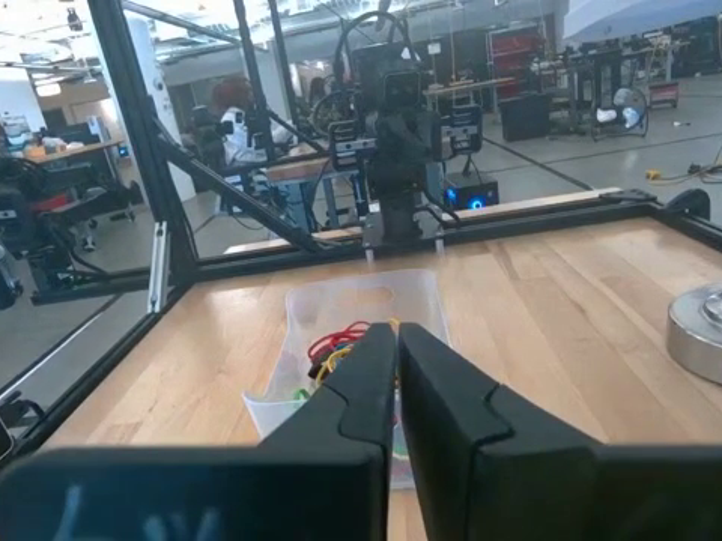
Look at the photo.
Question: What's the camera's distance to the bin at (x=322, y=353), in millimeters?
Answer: 439 millimeters

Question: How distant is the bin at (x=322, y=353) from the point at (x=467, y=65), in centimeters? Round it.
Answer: 372 centimeters

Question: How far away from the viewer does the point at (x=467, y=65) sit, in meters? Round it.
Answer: 3.68 meters

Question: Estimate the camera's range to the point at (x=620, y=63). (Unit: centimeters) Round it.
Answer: 396 centimeters

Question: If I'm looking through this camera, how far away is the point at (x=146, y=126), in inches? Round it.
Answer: 27 inches

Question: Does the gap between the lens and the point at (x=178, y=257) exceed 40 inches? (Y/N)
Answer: N

